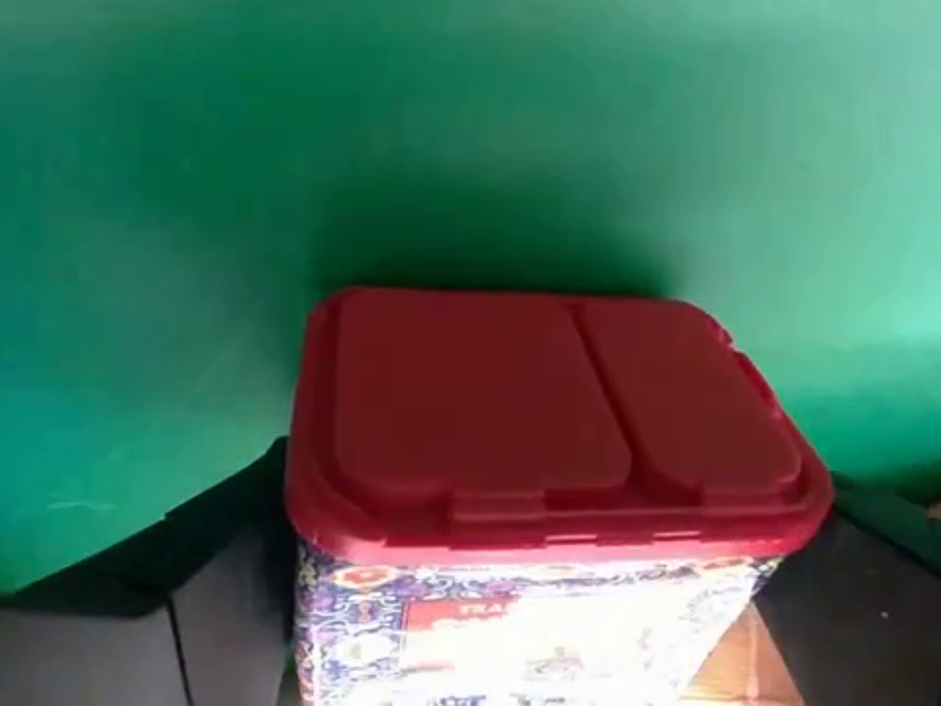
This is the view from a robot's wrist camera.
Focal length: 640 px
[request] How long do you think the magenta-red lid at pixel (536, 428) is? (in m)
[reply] 0.06 meters
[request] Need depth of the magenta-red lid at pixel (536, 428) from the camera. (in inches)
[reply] 3 inches
